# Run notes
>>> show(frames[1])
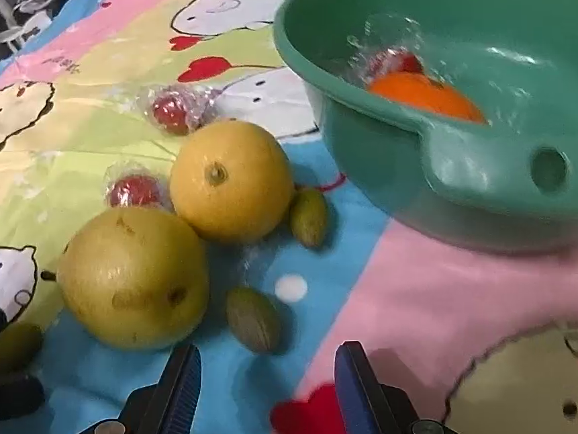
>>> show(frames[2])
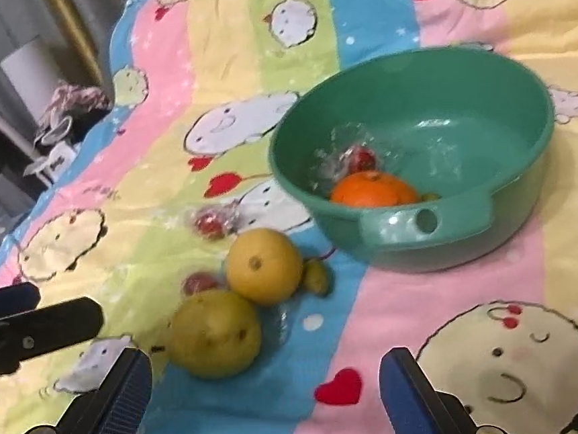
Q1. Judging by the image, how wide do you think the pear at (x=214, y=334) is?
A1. 6.0 cm.

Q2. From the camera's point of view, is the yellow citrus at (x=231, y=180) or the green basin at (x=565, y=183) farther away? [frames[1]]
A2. The yellow citrus.

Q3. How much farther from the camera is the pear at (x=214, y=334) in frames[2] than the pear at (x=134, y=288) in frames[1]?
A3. 10.5 cm.

